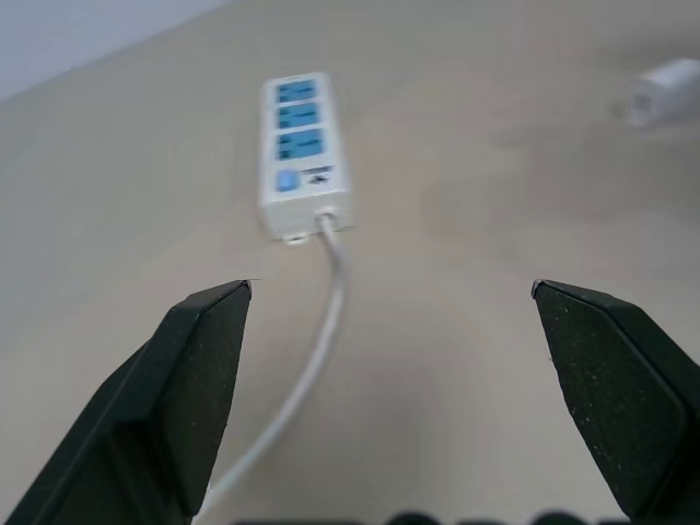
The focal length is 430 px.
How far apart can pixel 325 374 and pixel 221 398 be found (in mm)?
141

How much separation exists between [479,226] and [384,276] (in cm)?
7.2

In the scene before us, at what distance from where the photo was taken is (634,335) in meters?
0.070

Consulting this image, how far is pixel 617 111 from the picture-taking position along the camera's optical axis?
342mm

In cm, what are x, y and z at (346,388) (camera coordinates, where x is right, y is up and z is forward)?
(-0.2, -6.2, 21.4)

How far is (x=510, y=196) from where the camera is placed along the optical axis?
292mm

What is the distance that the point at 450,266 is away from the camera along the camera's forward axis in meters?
0.259

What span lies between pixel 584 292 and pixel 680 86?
33.0cm

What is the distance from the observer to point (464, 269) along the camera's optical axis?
0.841 feet

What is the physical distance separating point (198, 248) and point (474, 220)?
184 millimetres

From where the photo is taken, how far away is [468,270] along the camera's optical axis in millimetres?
255

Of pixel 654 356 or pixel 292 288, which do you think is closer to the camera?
pixel 654 356

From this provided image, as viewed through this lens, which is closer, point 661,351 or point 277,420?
point 661,351

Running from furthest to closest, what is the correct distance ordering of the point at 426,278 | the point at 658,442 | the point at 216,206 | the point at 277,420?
the point at 216,206 → the point at 426,278 → the point at 277,420 → the point at 658,442

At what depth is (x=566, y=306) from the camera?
0.088m

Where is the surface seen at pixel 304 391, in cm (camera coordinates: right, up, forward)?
(-2.3, -6.3, 21.5)

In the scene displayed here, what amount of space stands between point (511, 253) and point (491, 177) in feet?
0.234

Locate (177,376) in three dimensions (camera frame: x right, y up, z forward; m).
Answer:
(-0.026, -0.017, 0.064)

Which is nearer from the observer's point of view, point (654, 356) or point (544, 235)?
point (654, 356)

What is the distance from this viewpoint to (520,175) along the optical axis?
0.305 meters

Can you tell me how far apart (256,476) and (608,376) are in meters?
0.164

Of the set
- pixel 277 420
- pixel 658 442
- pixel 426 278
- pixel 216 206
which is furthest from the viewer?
pixel 216 206

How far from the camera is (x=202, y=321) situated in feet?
0.241
